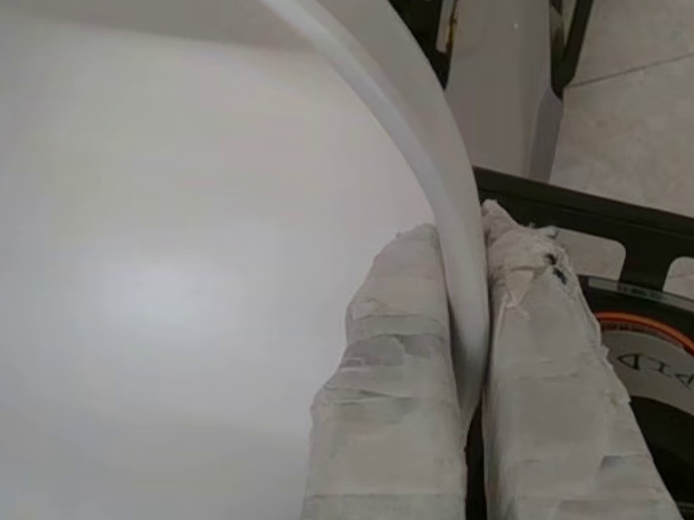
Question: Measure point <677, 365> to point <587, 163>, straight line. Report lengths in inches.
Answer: About 38.8 in.

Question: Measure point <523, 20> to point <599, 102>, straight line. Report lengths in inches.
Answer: About 11.8 in.

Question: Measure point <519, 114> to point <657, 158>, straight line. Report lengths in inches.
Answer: About 13.6 in.

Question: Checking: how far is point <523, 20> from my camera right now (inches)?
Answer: Estimated at 36.2 in.

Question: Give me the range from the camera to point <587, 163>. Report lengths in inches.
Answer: Somewhere near 48.3 in.

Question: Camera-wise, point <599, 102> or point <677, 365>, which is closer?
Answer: I'd say point <677, 365>.

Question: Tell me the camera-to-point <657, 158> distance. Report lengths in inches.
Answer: About 46.9 in.

